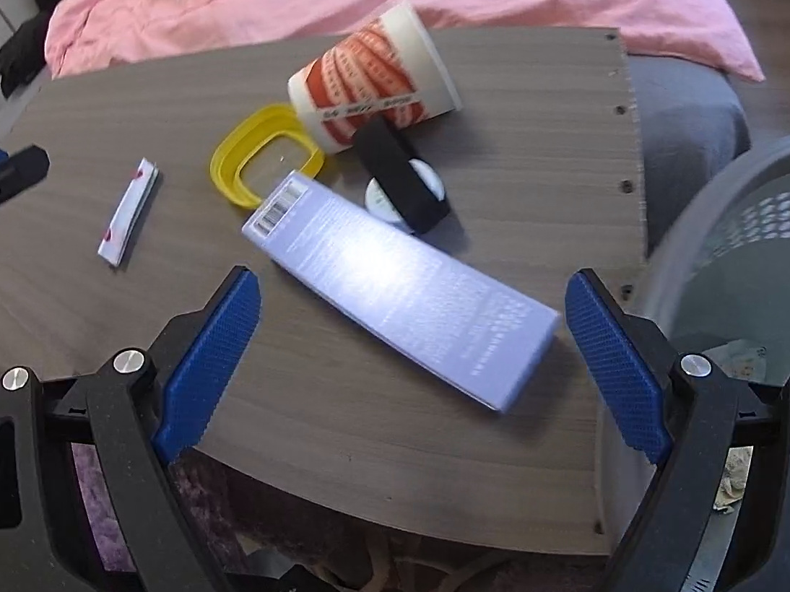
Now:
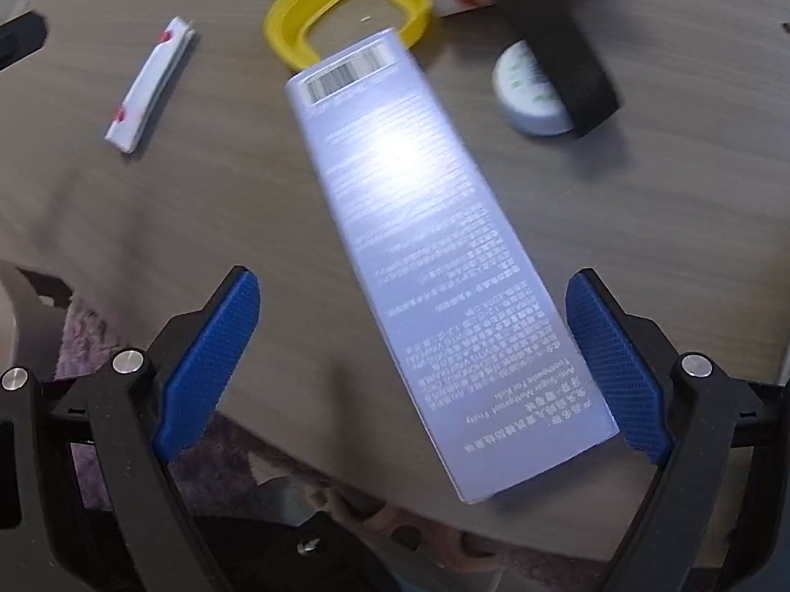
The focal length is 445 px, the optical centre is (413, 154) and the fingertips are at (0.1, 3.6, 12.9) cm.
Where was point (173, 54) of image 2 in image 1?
[144, 188]
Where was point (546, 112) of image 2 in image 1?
[398, 220]
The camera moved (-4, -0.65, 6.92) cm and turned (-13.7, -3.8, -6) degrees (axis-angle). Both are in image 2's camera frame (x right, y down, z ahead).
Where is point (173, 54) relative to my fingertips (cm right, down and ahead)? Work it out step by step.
Match in image 1: (144, 188)
Lens distortion: too large to triangulate
Estimated depth ~ 22.4 cm
Right of the camera ~ -13.8 cm
Down from the camera ~ -5.8 cm
From the fingertips = (right, down, depth) - fingertips = (-13.8, -5.8, 22.4) - (0.1, 3.6, 12.9) = (-13.9, -9.4, 9.5) cm
Between the fingers? no
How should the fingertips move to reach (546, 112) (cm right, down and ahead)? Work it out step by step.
Match in image 1: (398, 220)
Lens distortion: small
Without the rotation = (398, 220) rotated by (13.7, 3.8, 6) degrees = (426, 113)
Disparity in x = 426 - 546 = -120 px
Pixels from centre = 426 - 413 = 13 px
Depth = (focal length * move right - pixels from centre * move ahead) / disparity = (445 * (-4) - 13 * 6.92) / (-120) = (-1780 - 89.96) / (-120) = -1869.96 / (-120) = 15.6 cm
Right of the camera = (x - centre x) * depth / focal length = (546 - 413) * 15.6 / 445 = 4.7 cm
Down from the camera = (y - centre y) * depth / focal length = (112 - 154) * 15.6 / 445 = -1.5 cm
From the fingertips = (right, down, depth) - fingertips = (4.7, -1.5, 15.6) - (0.1, 3.6, 12.9) = (4.6, -5.1, 2.7) cm
Between the fingers? no
